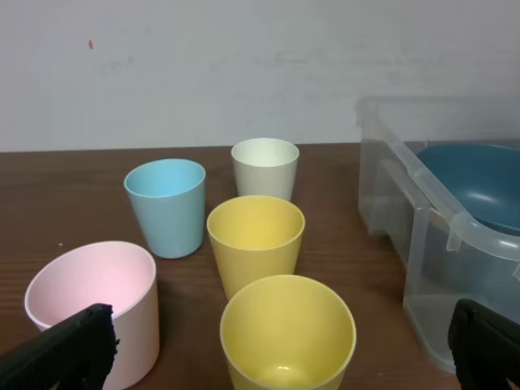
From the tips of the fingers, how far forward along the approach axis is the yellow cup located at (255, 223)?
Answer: About 20.4 centimeters.
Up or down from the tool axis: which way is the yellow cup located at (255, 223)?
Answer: Down.
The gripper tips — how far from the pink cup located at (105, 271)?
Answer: About 20.7 centimeters.
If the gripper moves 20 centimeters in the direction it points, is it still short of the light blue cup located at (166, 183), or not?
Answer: Yes.
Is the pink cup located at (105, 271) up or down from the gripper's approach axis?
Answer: Down.
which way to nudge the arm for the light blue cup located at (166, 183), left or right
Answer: Left.
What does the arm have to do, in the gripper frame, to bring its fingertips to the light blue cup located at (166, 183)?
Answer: Left: 11.3 centimeters, down: 7.7 centimeters, forward: 26.2 centimeters.
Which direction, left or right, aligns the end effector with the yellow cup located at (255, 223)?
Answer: Left.
